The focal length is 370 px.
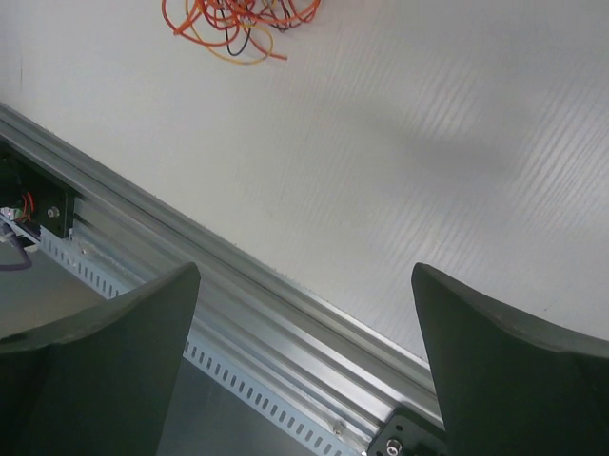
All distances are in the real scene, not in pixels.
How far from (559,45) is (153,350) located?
251 mm

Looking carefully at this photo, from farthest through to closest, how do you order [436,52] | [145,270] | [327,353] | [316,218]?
[145,270]
[327,353]
[316,218]
[436,52]

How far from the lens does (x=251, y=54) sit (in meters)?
0.283

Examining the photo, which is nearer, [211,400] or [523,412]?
[523,412]

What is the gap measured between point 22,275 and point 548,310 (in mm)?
642

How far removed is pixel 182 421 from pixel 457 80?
47.4cm

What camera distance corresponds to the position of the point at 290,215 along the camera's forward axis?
0.309m

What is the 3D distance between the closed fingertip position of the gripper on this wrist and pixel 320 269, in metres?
0.164

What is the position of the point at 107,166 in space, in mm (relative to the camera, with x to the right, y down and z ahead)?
(-210, -70, 390)

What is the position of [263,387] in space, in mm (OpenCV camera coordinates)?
(-44, 159, 382)

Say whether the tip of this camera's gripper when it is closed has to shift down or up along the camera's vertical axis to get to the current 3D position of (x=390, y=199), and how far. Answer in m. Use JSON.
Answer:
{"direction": "up", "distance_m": 0.042}

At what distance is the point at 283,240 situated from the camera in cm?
32.0

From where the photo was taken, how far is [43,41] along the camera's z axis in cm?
37.6

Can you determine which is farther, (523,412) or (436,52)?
(436,52)

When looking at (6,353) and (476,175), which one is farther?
(476,175)

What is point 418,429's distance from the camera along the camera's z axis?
31.3 cm

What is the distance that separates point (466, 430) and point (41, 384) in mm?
101

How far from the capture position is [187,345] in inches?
16.36

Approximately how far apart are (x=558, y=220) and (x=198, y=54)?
0.956 ft

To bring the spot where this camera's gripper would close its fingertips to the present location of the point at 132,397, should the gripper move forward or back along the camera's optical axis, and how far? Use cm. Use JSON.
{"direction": "back", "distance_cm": 5.4}

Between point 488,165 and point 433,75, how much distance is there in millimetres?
67

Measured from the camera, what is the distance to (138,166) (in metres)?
0.369

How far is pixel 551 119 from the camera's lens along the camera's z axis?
0.703 feet

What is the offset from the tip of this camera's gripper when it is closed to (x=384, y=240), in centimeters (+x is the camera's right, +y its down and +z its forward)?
(6.1, -1.2, 13.1)

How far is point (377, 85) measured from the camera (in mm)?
251

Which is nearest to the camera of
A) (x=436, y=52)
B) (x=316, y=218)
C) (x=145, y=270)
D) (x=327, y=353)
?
(x=436, y=52)

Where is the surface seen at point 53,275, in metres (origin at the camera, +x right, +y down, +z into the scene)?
(-0.341, 0.057, 0.497)
